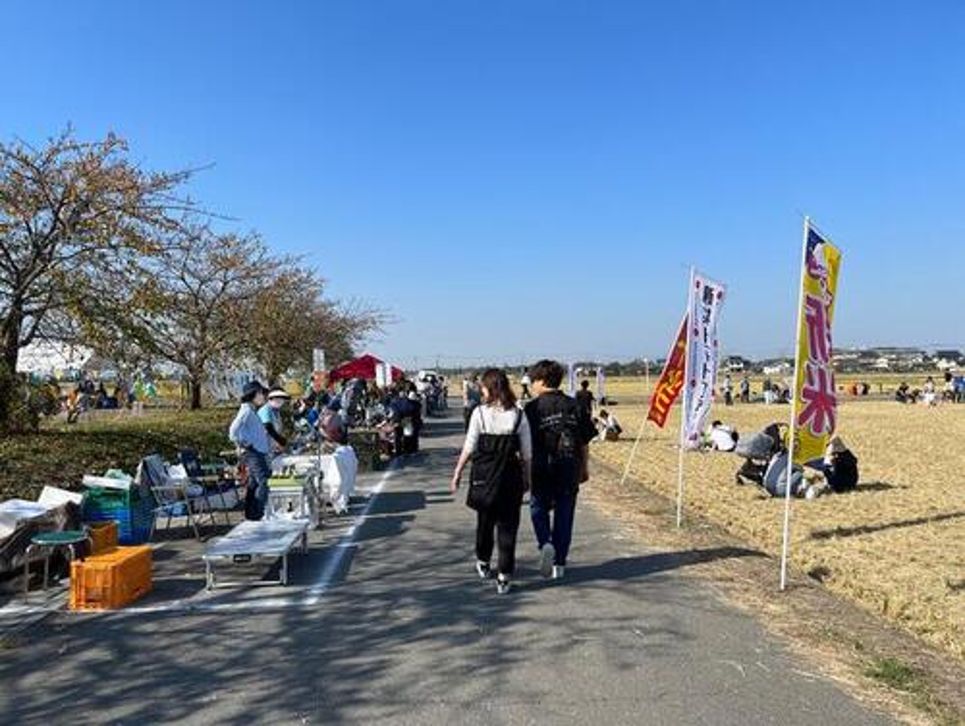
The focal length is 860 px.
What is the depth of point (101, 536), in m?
7.848
